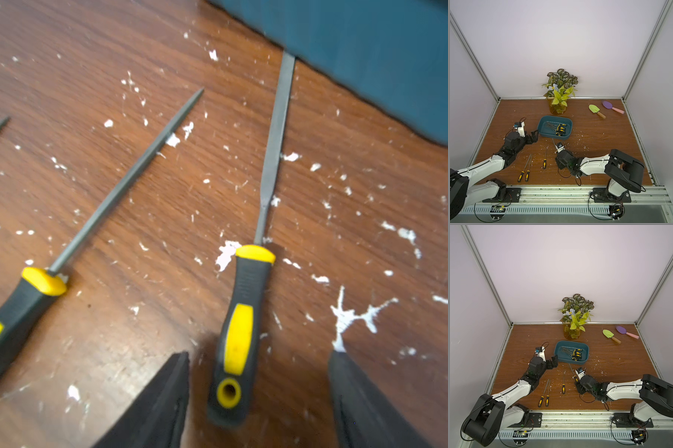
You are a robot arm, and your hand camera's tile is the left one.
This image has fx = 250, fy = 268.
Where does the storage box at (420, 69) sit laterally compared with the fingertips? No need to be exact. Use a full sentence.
The TCP must translate sideways to align with the storage box at (420, 69), by 7 cm to the right.
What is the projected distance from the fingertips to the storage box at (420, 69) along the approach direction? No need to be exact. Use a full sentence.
The gripper's remaining advance to be level with the storage box at (420, 69) is 5 cm.
